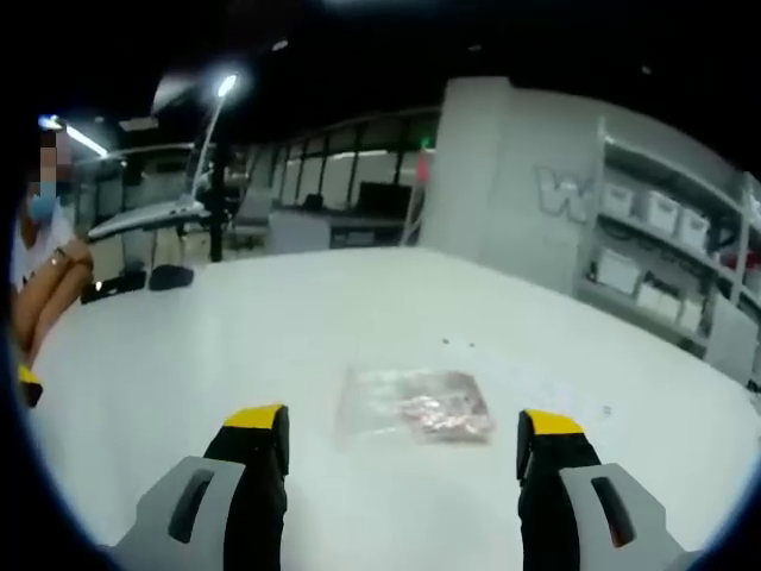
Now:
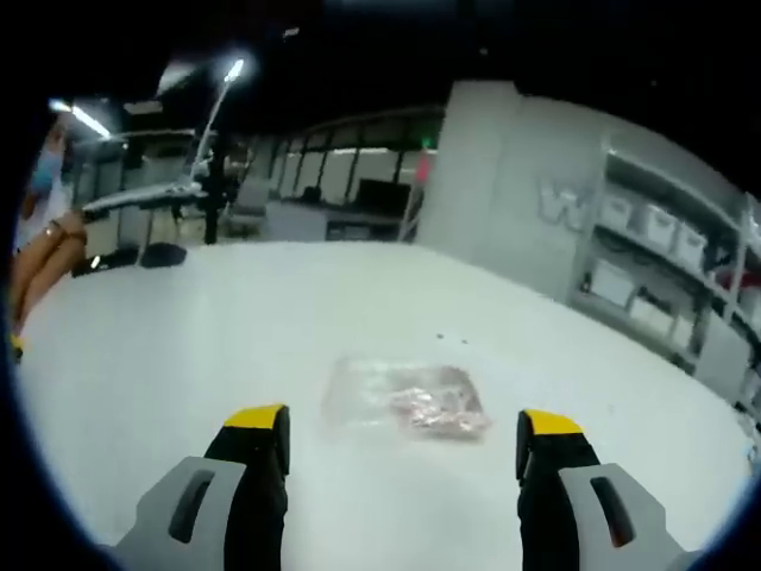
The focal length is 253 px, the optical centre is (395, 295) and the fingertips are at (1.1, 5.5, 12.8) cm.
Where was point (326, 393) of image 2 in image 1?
[335, 404]
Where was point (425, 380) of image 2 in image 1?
[431, 386]
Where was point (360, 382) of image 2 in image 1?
[367, 392]
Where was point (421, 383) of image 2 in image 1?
[428, 390]
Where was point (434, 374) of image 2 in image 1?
[440, 379]
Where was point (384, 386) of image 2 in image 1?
[393, 394]
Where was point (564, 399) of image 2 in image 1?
[569, 396]
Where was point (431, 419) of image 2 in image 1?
[438, 424]
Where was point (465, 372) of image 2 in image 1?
[471, 377]
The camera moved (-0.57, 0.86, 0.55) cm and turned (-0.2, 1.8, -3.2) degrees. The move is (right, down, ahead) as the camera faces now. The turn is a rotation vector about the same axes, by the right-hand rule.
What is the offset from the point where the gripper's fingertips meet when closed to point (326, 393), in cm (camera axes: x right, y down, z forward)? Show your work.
Match in image 1: (335, 404)
Lens distortion: small
With the camera's turn undone = (335, 404) rotated by (0.2, -1.8, 3.2) degrees = (321, 400)
Parallax in y = 400 − 393 = 7 px, too small to triangulate
Estimated depth ≈ 18.5 cm
Right of the camera ≈ -5.5 cm
Down from the camera ≈ 7.7 cm
Offset = (right, down, depth) − fingertips = (-5.5, 7.7, 18.5) − (1.1, 5.5, 12.8) = (-6.6, 2.2, 5.7) cm
Between the fingers? no
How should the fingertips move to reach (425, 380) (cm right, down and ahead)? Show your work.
Match in image 1: (431, 386)
Lens distortion: small
With the camera's turn undone = (431, 386) rotated by (0.2, -1.8, 3.2) degrees = (418, 386)
Parallax in x = 418 − 425 = -7 px, too small to triangulate
Estimated depth ≈ 21.2 cm
Right of the camera ≈ 2.6 cm
Down from the camera ≈ 7.4 cm
Offset = (right, down, depth) − fingertips = (2.6, 7.4, 21.2) − (1.1, 5.5, 12.8) = (1.5, 1.9, 8.4) cm
Between the fingers? no
